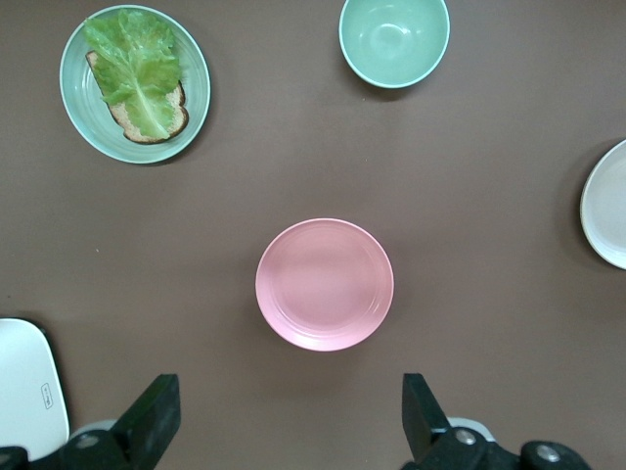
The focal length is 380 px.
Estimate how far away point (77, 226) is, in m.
0.555
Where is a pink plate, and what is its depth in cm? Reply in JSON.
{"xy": [325, 276], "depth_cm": 56.3}
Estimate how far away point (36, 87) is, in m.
0.523
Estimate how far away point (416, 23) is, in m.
0.491
